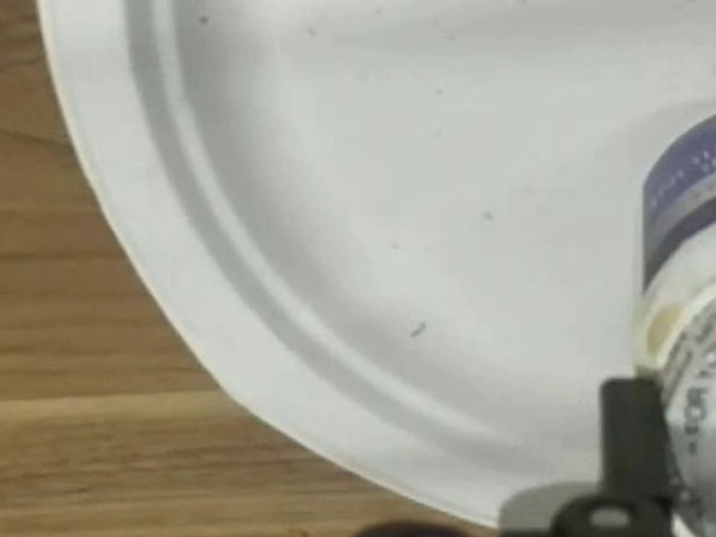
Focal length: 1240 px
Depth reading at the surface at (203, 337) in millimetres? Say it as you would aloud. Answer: two hundred fifty-nine millimetres
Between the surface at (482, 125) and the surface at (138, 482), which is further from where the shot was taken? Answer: the surface at (138, 482)
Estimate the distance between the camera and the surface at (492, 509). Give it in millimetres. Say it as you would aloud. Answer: two hundred sixty-five millimetres
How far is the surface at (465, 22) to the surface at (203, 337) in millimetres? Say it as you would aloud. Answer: eighty-three millimetres
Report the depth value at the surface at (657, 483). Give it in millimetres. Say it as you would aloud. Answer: one hundred thirty-two millimetres
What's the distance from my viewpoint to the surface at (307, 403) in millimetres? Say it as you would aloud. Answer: two hundred sixty-three millimetres
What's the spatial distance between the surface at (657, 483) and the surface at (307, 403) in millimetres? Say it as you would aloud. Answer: one hundred thirty-eight millimetres
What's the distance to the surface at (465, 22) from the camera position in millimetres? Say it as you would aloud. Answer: two hundred thirty-four millimetres
